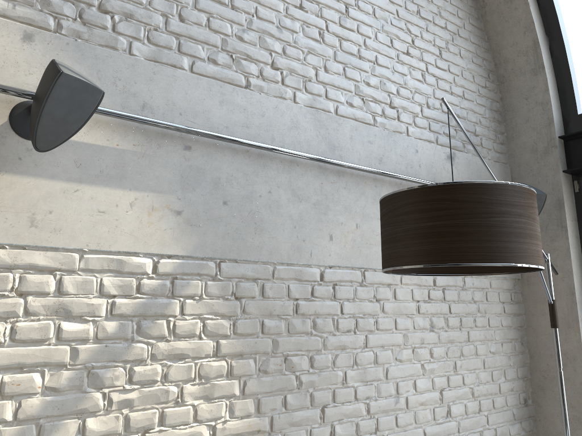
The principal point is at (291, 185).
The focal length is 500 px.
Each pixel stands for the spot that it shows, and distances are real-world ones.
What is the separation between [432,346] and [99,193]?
1.92 meters

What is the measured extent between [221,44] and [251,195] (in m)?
0.70

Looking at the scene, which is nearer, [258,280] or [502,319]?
[258,280]

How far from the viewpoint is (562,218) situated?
3199mm

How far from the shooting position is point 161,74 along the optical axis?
2068 mm

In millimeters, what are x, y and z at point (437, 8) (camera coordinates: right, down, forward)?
(985, -1190, 3385)

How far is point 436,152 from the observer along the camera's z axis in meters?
3.06

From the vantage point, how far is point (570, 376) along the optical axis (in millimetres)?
3024

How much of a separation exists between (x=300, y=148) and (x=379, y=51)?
2.98 ft

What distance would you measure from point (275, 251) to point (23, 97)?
1.16 meters

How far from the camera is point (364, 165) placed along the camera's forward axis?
105 inches

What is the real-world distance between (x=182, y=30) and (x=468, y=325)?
2.25 m

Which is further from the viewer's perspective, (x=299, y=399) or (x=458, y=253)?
(x=299, y=399)

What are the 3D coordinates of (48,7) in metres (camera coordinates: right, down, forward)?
(-0.89, -0.65, 1.85)

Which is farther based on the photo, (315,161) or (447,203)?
(315,161)

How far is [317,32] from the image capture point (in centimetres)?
265

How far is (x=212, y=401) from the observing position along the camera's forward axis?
1940 millimetres

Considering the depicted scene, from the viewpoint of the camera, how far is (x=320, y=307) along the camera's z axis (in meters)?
2.33

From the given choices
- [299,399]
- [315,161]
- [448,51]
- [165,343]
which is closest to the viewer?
[165,343]

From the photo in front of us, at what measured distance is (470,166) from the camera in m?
3.25

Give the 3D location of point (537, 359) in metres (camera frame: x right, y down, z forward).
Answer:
(1.57, 1.11, 3.20)

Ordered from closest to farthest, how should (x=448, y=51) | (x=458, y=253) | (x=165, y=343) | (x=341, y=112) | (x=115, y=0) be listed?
1. (x=458, y=253)
2. (x=165, y=343)
3. (x=115, y=0)
4. (x=341, y=112)
5. (x=448, y=51)

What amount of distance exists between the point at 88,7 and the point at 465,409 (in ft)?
8.99
